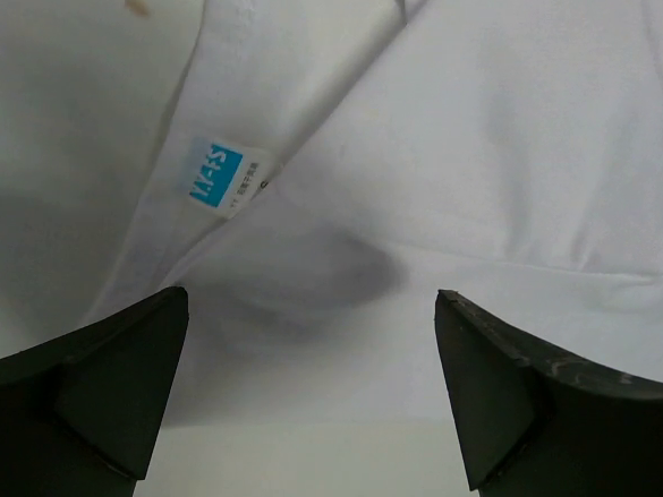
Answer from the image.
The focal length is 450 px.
**I need to know if the surface at <427, 412> is closer than 400 millimeters to the camera.**
yes

**Is the separation between the surface at <524, 496> and the camera under 200 millimeters?**
yes

**how far away is the surface at <230, 6> from the camera in this shot**
Its depth is about 117 millimeters.

**From this vantage point, how far off is the surface at <50, 67>?**
Close to 113 millimeters.

**What's the spatial distance between the surface at <117, 214> and the surface at <524, 496>?**
roughly 131 millimeters

**What's the camera's distance to the surface at <117, 214>?**
It's about 138 millimeters away.

**Guess how far the surface at <309, 65> is from the lens.**
Estimated at 130 millimeters.

**In three-dimensional space, how far apart are the surface at <34, 27> and the surface at <230, 6>?**
My estimate is 49 millimeters.

